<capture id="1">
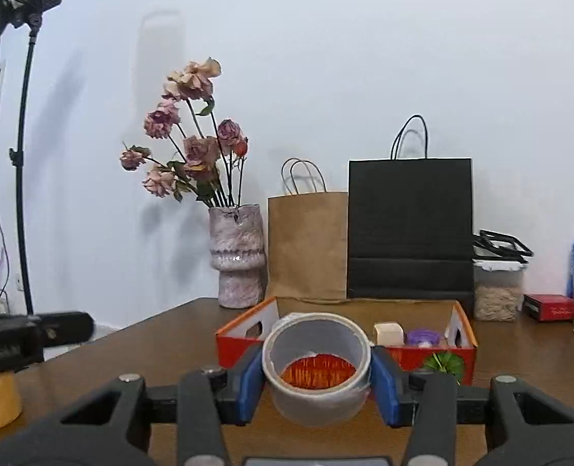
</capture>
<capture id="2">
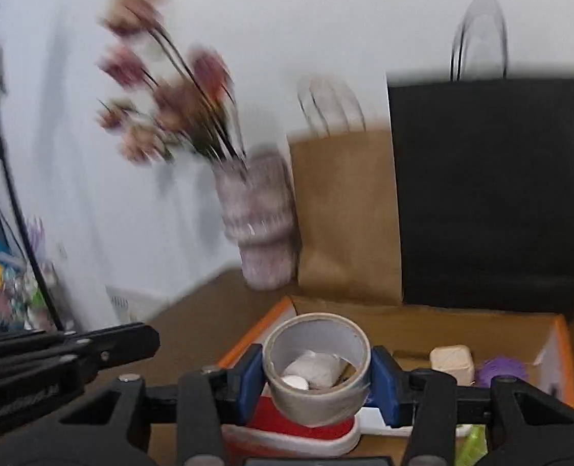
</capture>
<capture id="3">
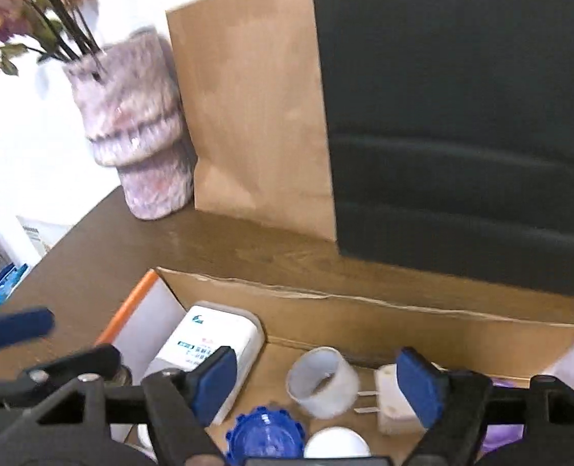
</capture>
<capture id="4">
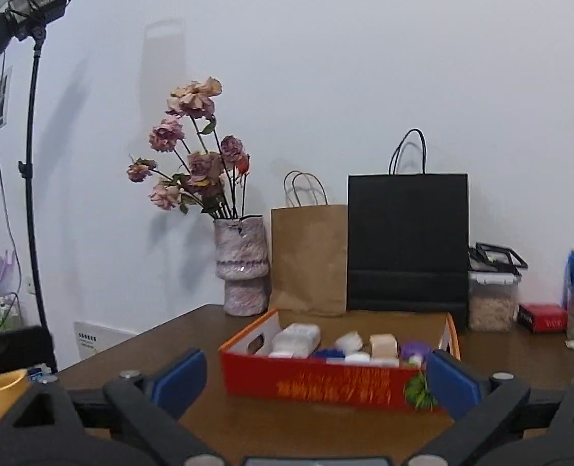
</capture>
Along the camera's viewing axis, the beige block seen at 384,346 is 60.3 centimetres out.
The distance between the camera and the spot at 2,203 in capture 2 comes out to 197.1 centimetres.
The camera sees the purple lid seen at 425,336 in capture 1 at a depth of 56.4 centimetres.
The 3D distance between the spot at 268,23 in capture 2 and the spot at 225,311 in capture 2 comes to 52.1 centimetres.
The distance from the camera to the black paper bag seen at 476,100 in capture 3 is 23.5 centimetres.
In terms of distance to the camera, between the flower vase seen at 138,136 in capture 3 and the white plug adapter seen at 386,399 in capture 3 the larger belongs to the flower vase.
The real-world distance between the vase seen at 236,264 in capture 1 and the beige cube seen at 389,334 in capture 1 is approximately 40.9 centimetres.
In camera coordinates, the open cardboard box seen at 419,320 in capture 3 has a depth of 23.1 centimetres.
